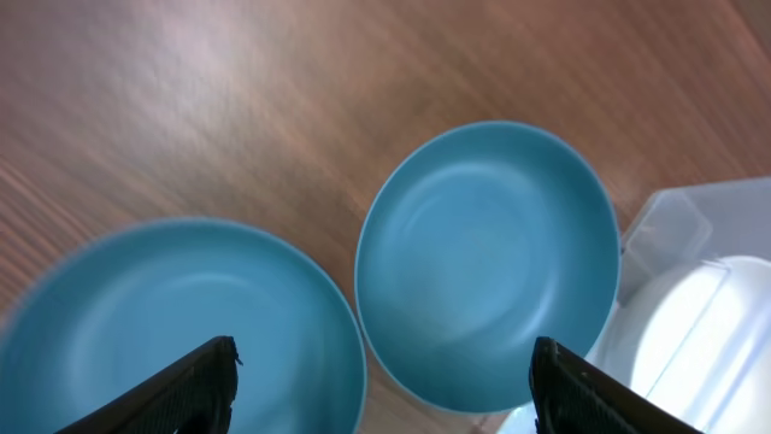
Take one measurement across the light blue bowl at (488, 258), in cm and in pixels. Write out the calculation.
True size ~ 19.8 cm
Edges: (376, 355), (595, 174)
Size in the image = sqrt((595 - 376)**2 + (355 - 174)**2) = 284 px
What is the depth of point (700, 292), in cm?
31.6
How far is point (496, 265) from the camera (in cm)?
31.0
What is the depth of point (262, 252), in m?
0.250
